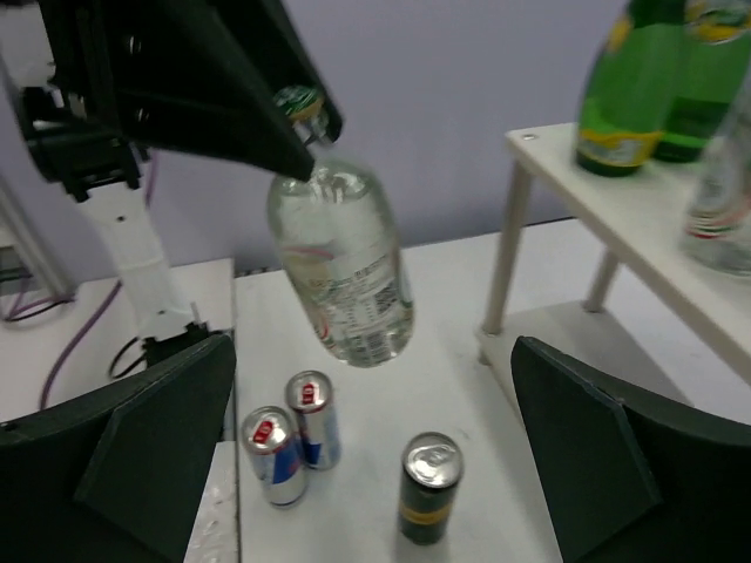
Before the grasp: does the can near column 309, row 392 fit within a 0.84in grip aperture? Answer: No
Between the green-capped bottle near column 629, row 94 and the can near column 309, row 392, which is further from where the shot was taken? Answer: The can
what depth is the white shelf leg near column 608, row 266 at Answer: 60.3cm
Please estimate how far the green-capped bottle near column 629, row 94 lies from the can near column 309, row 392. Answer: 39.5cm
